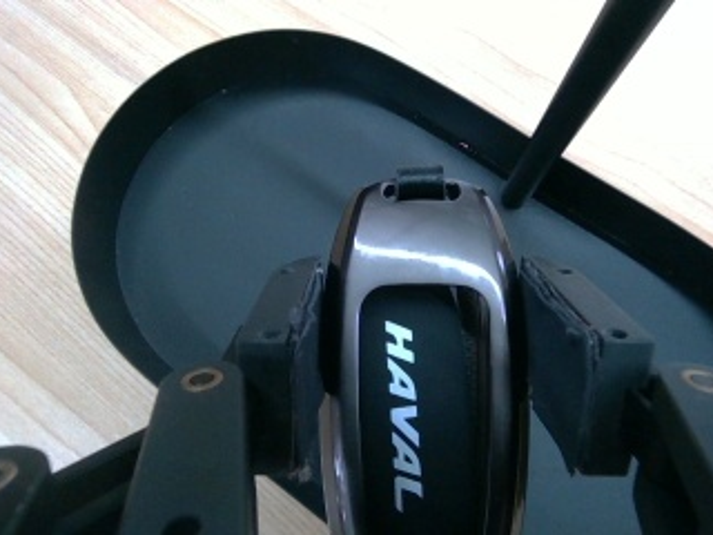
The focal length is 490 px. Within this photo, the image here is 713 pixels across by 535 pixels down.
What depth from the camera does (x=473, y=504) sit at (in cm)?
8.4

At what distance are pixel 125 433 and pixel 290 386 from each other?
15.5 cm

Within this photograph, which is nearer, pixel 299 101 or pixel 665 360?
pixel 665 360

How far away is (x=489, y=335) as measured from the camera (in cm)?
8.7

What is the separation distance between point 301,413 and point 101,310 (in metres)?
0.139

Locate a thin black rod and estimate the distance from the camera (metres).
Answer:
(578,101), 0.133 metres

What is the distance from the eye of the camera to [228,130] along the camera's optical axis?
8.89 inches

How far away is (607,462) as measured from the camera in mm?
72

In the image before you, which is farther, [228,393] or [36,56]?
[36,56]

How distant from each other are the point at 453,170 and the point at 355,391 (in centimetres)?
14.8

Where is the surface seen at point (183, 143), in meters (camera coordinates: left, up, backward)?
(0.079, 0.057, -0.225)

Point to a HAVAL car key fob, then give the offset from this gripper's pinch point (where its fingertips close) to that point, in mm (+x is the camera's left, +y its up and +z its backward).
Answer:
(422, 368), offset (3, -12, 25)

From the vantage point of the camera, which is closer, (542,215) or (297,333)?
(297,333)

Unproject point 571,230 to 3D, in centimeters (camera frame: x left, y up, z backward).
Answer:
(-9.2, 1.6, -20.2)

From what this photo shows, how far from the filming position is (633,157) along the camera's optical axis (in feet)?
0.695

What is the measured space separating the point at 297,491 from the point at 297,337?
0.130 meters

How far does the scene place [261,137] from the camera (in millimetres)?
224

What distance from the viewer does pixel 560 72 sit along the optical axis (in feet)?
0.735

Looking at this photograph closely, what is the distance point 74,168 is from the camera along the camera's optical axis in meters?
0.227
